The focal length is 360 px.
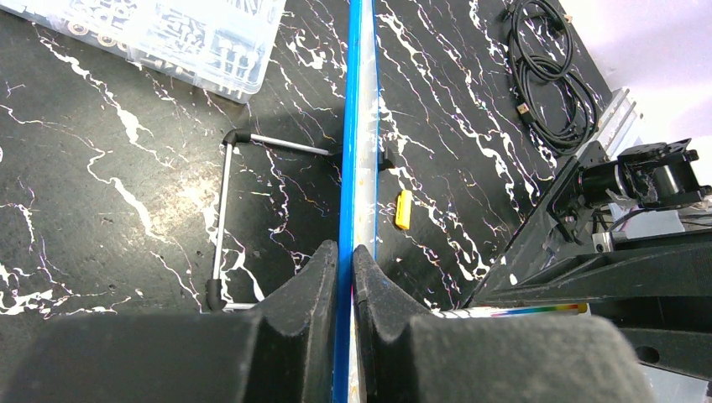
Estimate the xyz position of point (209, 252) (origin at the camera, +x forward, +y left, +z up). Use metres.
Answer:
(0.299, 0.116, -0.039)

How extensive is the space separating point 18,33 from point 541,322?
0.376 metres

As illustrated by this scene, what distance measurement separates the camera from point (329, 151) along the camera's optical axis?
36.8 centimetres

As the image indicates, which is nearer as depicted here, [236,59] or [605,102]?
[236,59]

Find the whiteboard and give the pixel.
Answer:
(361,126)

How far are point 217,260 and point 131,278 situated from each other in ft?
0.207

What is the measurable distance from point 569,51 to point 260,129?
21.89 inches

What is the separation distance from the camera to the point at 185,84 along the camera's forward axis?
315mm

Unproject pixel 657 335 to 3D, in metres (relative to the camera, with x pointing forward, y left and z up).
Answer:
(0.165, -0.142, -0.060)

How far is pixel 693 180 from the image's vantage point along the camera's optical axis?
1.357 ft

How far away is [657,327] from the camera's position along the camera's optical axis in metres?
0.169

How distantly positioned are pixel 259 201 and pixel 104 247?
12.2 centimetres

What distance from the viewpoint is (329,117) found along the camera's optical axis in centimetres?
37.8

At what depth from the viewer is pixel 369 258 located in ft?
0.393

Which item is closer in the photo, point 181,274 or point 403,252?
point 181,274

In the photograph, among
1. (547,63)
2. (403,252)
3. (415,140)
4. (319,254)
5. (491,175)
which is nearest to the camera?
(319,254)

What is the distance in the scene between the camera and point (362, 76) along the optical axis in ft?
0.589

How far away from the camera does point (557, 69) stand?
59.0cm
